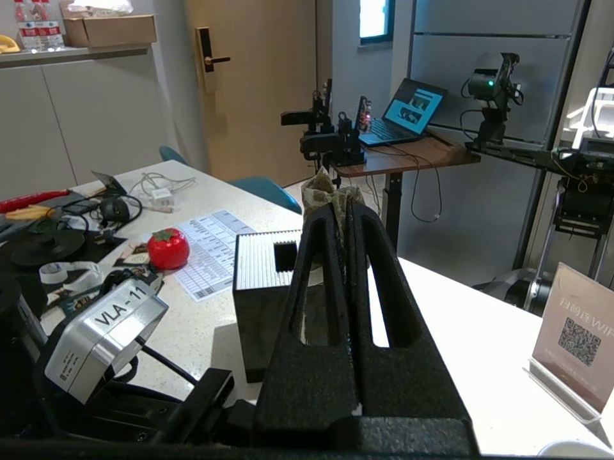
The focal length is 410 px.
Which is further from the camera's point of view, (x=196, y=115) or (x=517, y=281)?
(x=196, y=115)

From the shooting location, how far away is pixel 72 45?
6.465 ft

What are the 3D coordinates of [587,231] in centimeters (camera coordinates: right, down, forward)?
(82.9, 0.5, 119.5)

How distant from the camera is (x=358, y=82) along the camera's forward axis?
3.490 metres

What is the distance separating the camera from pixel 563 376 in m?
0.510

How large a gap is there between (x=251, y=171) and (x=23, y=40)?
1443 mm

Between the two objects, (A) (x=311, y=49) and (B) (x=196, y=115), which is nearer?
(B) (x=196, y=115)

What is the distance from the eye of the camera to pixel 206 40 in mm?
2330

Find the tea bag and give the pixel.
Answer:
(325,192)

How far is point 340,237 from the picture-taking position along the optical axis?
11.7 cm

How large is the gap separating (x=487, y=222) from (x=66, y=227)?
1477mm

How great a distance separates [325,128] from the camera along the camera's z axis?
1.726 m

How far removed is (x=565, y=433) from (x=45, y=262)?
0.896 metres

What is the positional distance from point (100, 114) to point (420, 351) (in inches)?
90.84

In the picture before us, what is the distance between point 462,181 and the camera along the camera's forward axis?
1.678m

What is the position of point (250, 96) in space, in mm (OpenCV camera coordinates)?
(-373, -872, 2664)

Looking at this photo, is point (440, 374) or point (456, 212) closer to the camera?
point (440, 374)

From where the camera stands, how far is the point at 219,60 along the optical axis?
243.4 centimetres
